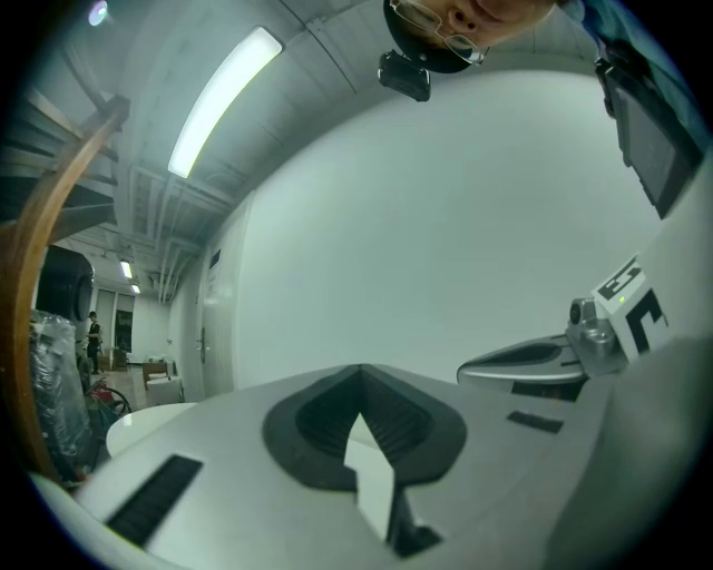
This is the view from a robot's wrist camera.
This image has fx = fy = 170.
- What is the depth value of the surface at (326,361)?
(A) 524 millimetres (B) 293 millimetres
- B
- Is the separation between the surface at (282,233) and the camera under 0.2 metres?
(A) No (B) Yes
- A
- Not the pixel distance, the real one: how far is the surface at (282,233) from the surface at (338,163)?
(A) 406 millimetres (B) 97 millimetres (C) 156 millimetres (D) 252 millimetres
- D
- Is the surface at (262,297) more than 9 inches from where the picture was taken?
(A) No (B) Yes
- B
